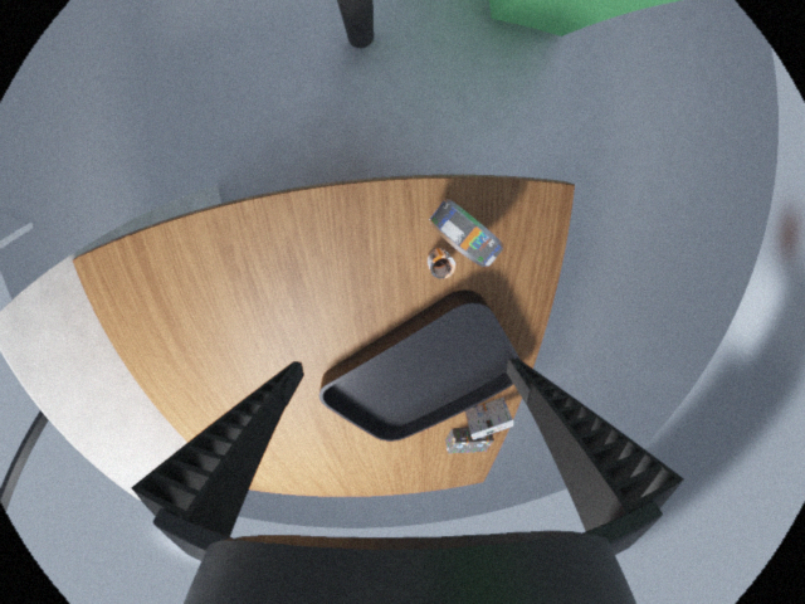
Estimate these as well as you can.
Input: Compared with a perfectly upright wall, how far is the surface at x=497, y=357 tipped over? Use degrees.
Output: 90°.
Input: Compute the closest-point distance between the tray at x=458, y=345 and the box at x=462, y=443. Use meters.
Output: 0.09 m.
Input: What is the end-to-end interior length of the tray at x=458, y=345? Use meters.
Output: 0.30 m.
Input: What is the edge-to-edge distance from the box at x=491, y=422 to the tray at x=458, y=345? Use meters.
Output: 0.05 m.
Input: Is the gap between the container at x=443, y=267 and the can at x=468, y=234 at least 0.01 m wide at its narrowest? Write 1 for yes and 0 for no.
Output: 1
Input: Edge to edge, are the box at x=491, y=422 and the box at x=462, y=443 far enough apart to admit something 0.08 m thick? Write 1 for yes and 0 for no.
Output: 0
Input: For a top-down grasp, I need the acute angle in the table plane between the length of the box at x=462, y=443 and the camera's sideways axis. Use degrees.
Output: 11°.
